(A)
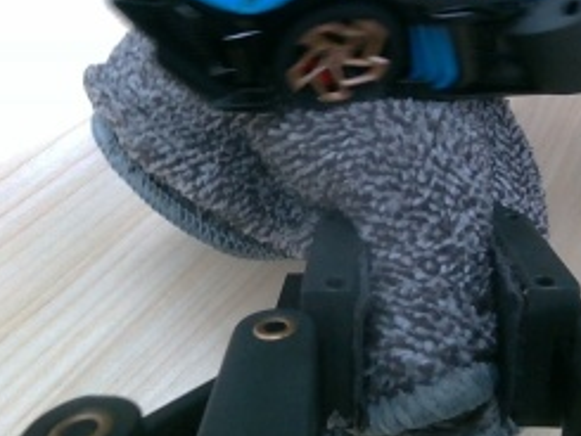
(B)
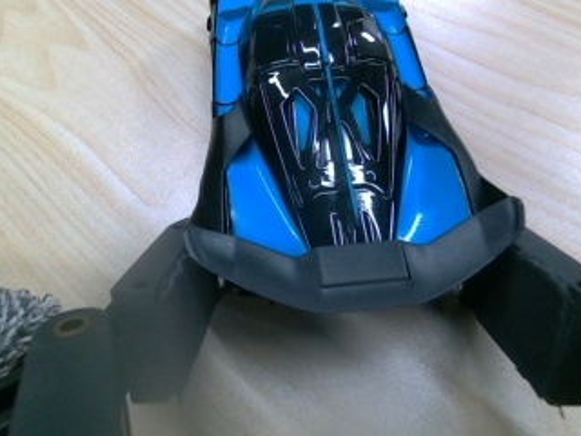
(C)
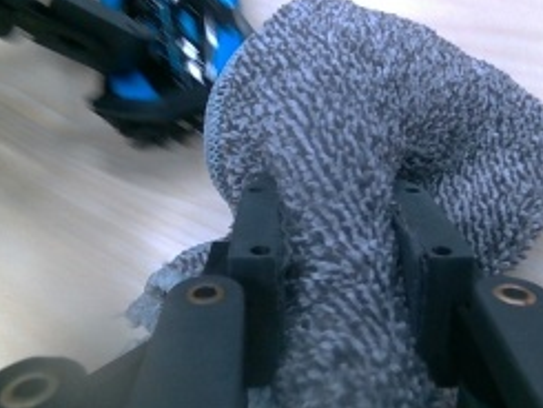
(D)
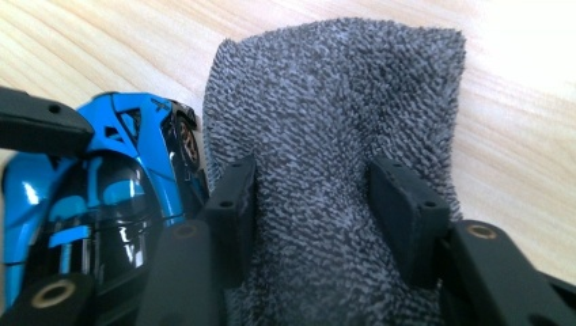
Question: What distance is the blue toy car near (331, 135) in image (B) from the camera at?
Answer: 9 centimeters

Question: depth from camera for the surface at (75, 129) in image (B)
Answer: 14 centimeters

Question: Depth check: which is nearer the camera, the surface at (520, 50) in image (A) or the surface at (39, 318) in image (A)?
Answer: The surface at (520, 50) in image (A)

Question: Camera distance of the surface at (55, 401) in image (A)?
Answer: 17 centimeters

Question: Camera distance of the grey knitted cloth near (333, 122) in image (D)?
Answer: 9 centimeters

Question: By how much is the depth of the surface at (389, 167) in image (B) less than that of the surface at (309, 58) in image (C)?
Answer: 3 centimeters

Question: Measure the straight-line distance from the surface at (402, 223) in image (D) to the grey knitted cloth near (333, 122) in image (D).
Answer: 4 centimeters

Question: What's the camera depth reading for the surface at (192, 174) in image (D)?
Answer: 11 centimeters

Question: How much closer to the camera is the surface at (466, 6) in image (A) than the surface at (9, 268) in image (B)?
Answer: 3 centimeters

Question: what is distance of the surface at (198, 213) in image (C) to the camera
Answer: 18 centimeters

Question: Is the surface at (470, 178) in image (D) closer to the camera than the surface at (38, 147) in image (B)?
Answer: Yes

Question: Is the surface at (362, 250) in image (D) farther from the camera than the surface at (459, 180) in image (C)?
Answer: No

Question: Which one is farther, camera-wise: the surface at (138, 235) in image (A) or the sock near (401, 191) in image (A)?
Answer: The surface at (138, 235) in image (A)

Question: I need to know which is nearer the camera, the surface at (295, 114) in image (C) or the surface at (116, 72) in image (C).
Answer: The surface at (295, 114) in image (C)

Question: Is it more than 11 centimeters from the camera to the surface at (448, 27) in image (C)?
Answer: Yes

